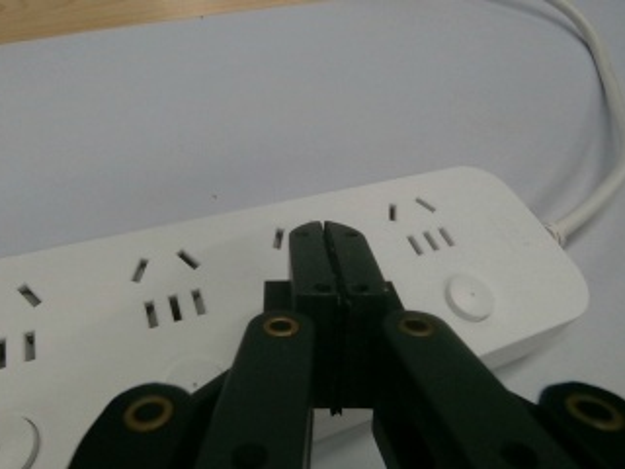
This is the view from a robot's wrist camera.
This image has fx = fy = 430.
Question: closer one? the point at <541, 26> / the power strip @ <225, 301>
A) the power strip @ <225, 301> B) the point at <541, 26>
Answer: A

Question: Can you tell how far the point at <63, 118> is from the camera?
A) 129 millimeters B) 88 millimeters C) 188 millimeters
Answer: C

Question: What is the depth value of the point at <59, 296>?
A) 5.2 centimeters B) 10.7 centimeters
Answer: B

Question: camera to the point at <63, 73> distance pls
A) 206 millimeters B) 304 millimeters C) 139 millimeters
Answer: A

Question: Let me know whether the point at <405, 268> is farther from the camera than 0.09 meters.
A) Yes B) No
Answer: A

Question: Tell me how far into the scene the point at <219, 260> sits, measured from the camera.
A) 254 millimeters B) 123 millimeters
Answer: B

